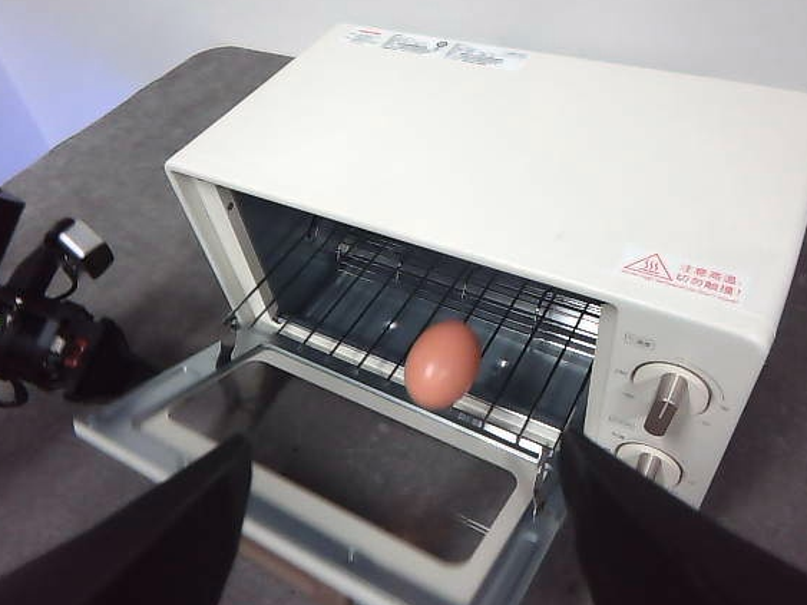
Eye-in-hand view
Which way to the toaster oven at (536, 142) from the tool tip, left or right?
Right

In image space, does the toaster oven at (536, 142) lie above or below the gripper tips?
Above

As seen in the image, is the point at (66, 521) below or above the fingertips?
Below

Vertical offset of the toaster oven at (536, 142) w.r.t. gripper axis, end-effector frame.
1.9 cm up

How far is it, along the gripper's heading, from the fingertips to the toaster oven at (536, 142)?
29.0 cm

